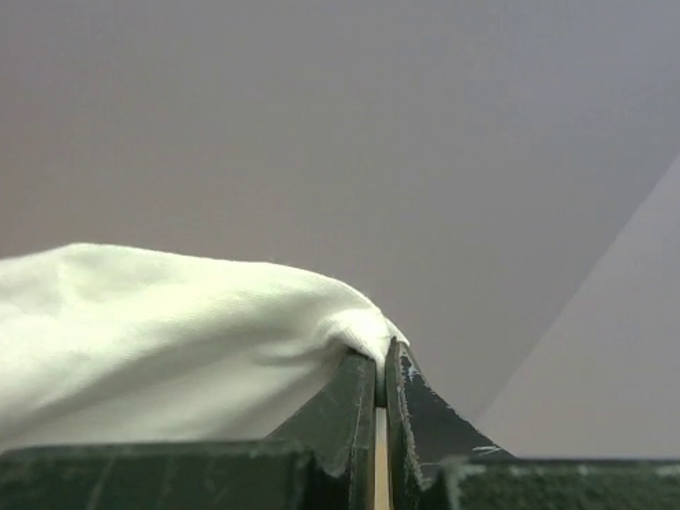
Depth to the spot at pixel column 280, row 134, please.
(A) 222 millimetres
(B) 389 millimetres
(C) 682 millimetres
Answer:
(C)
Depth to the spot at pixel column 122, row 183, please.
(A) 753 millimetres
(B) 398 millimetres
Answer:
(A)
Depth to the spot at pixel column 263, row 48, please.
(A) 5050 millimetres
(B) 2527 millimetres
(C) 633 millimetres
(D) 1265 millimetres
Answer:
(C)
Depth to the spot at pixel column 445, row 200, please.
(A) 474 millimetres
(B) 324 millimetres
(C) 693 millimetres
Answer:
(C)
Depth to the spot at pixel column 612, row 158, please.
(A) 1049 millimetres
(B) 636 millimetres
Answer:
(B)
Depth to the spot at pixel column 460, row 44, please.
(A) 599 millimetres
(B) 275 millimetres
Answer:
(A)
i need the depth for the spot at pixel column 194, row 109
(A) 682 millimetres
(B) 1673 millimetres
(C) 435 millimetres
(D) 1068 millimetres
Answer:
(A)
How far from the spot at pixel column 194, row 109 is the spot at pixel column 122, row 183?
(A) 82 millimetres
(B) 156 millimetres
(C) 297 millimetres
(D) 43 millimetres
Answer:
(B)
